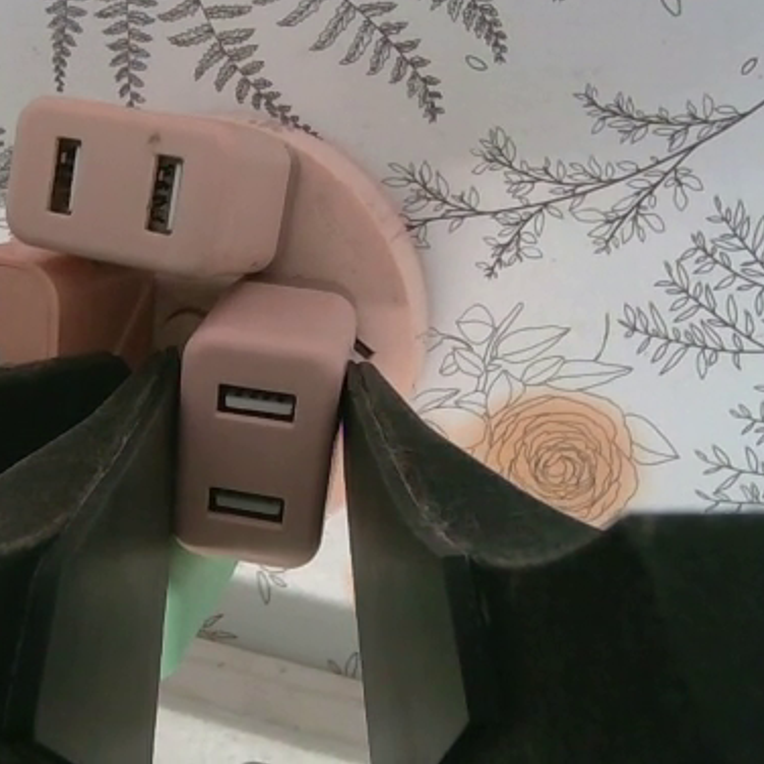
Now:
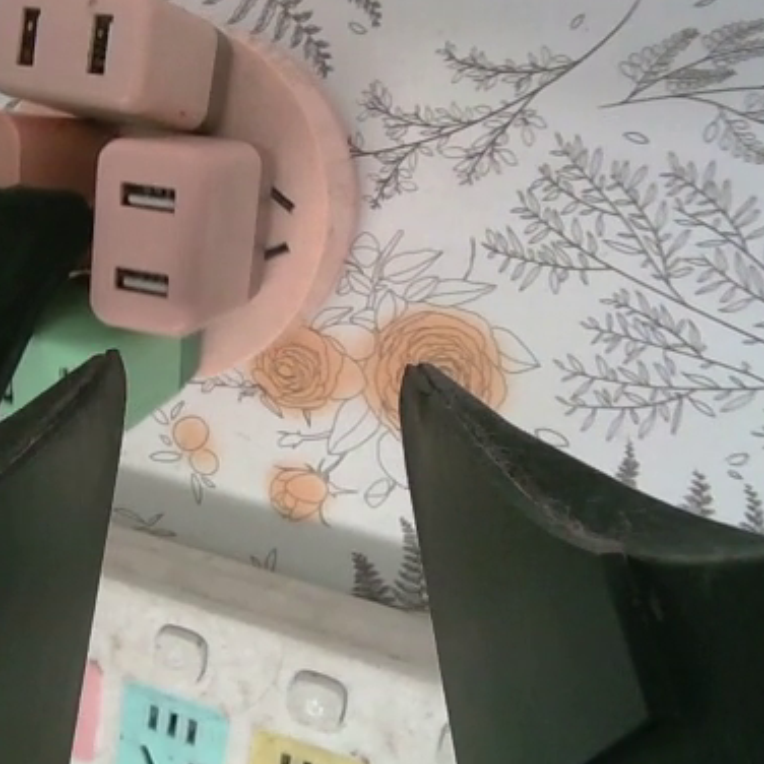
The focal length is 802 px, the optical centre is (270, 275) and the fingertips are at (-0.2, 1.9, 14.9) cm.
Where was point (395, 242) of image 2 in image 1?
[513, 317]
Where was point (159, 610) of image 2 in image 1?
[241, 747]
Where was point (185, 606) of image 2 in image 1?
[272, 742]
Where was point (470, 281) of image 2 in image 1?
[602, 362]
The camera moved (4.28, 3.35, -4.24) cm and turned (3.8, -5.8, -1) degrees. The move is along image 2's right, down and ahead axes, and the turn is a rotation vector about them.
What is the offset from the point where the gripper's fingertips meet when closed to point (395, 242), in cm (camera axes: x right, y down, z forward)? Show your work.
In image 1: (513, 317)
Lens distortion: small
With the camera's turn undone = (513, 317) rotated by (-3.8, 5.8, 1) degrees = (605, 378)
Parallax in x = 605 - 395 = 210 px
Pixels from centre = 605 - 270 = 335 px
Depth = (focal length × move right - pixels from centre × move ahead) / parallax = (802 × 4.28 - 335 × (-4.24)) / 210 = (3432.56 - (-1420.4)) / 210 = 4852.96 / 210 = 23.1 cm
Right of the camera = (x - centre x) × depth / focal length = (395 - 270) × 23.1 / 802 = 3.6 cm
Down from the camera = (y - centre y) × depth / focal length = (242 - 275) × 23.1 / 802 = -1.0 cm
Offset = (right, down, depth) - fingertips = (3.6, -1.0, 23.1) - (-0.2, 1.9, 14.9) = (3.8, -2.9, 8.2) cm
Would closing now pinch that exact spot? no
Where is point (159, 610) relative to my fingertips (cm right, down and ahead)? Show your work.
In image 1: (241, 747)
Lens distortion: small
With the camera's turn undone = (241, 747) rotated by (-3.8, 5.8, 1) degrees = (314, 822)
Parallax in y = 822 - 610 = 212 px
Pixels from centre = 822 - 275 = 547 px
Depth = (focal length × move down - pixels from centre × move ahead) / parallax = (802 × 3.35 - 547 × (-4.24)) / 212 = (2686.7 - (-2319.28)) / 212 = 5005.98 / 212 = 23.6 cm
Right of the camera = (x - centre x) × depth / focal length = (159 - 270) × 23.6 / 802 = -3.3 cm
Down from the camera = (y - centre y) × depth / focal length = (610 - 275) × 23.6 / 802 = 9.9 cm
Offset = (right, down, depth) - fingertips = (-3.3, 9.9, 23.6) - (-0.2, 1.9, 14.9) = (-3.1, 8.0, 8.7) cm
Would closing now pinch that exact spot? no
